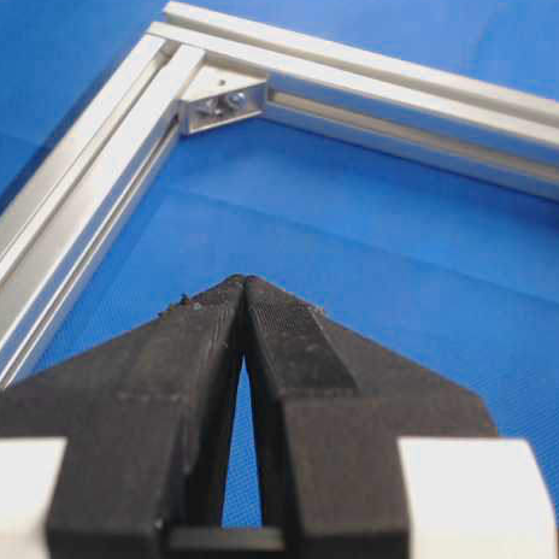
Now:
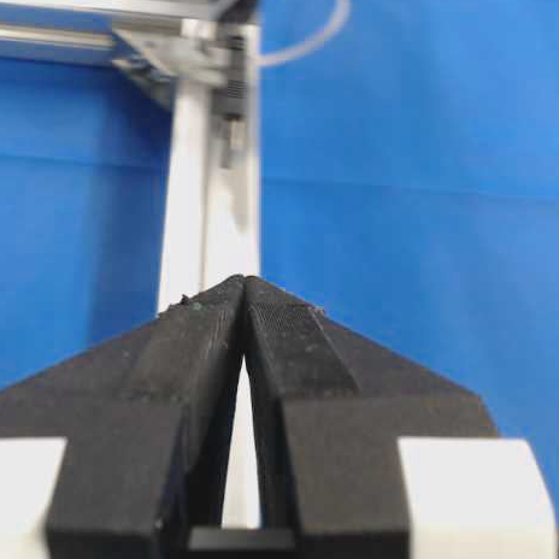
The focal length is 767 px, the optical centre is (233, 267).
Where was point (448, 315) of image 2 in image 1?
out of view
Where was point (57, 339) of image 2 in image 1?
out of view
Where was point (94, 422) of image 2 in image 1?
on the gripper
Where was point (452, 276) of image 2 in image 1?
out of view
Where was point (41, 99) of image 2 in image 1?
out of view
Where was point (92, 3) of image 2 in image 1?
out of view
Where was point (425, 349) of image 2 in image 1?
out of view
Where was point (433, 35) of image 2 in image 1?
out of view
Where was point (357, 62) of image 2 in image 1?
out of view
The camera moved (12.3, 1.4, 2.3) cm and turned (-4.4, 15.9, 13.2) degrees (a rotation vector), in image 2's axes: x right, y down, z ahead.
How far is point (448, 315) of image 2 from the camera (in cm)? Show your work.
In image 1: out of view, so can't triangulate
Estimated depth ≈ 27.4 cm
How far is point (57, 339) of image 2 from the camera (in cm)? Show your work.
In image 1: out of view, so can't triangulate
Estimated depth ≈ 24.6 cm
